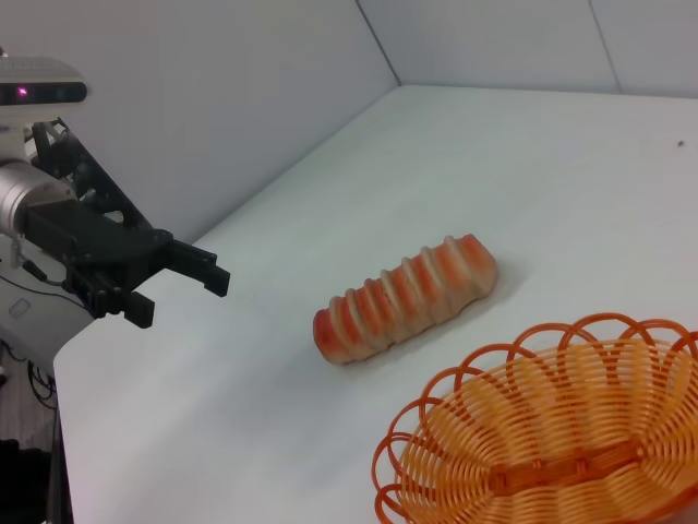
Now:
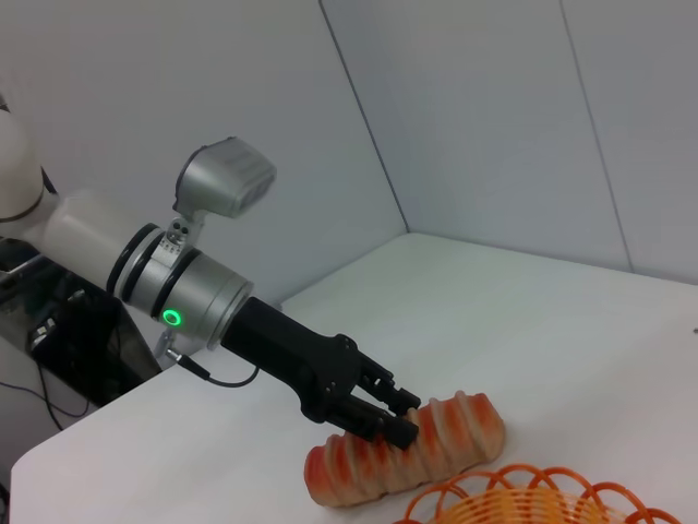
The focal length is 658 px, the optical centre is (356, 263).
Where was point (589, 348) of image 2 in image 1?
[579, 178]
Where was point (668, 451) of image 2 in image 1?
[653, 265]
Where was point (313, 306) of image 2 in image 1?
[312, 177]
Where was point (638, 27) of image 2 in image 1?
out of view
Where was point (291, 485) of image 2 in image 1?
[309, 346]
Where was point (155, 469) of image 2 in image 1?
[186, 350]
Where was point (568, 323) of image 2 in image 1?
[559, 156]
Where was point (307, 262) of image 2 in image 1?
[300, 134]
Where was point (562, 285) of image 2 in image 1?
[552, 118]
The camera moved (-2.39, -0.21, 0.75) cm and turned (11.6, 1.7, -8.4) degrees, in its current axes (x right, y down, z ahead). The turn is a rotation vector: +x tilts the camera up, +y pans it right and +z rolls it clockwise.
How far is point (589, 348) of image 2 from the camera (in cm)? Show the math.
Same point in image 1: (579, 178)
Lens distortion: small
Without the rotation = (579, 178) rotated by (-11.6, -1.7, 8.4) degrees = (557, 343)
Parallax in x = 557 - 589 = -32 px
Pixels from centre = 557 - 356 = 201 px
Depth = (focal length * move right - pixels from centre * move ahead) / parallax = (658 * (-2.39) - 201 * 0.75) / (-32) = (-1572.62 - 150.75) / (-32) = -1723.37 / (-32) = 53.9 cm
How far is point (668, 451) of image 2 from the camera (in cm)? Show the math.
Same point in image 1: (653, 265)
Lens distortion: small
Without the rotation = (653, 265) rotated by (-11.6, -1.7, 8.4) degrees = (624, 442)
Parallax in x = 624 - 668 = -44 px
Pixels from centre = 624 - 356 = 268 px
Depth = (focal length * move right - pixels from centre * move ahead) / parallax = (658 * (-2.39) - 268 * 0.75) / (-44) = (-1572.62 - 201) / (-44) = -1773.62 / (-44) = 40.3 cm
